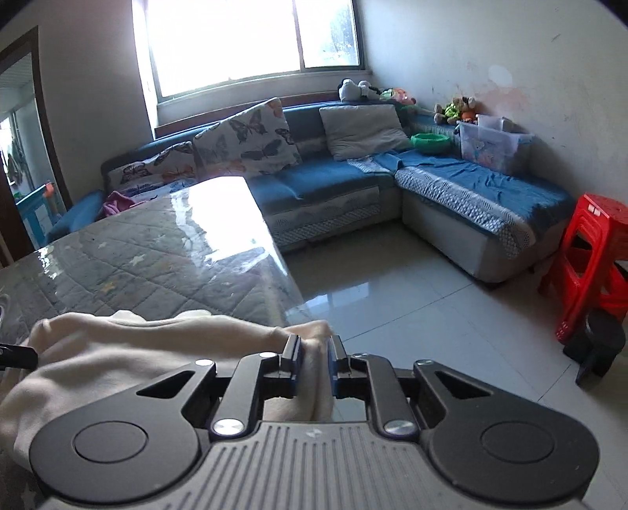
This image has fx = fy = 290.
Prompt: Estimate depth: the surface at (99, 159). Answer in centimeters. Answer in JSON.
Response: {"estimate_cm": 148.6}

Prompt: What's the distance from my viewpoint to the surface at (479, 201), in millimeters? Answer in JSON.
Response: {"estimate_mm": 1065}

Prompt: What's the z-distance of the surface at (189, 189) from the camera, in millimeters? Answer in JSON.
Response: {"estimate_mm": 558}

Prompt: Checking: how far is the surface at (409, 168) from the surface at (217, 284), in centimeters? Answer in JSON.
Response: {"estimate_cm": 143.4}

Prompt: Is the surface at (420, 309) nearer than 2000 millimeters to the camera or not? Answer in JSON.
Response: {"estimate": true}

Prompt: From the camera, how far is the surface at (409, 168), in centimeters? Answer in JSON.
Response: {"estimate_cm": 143.8}

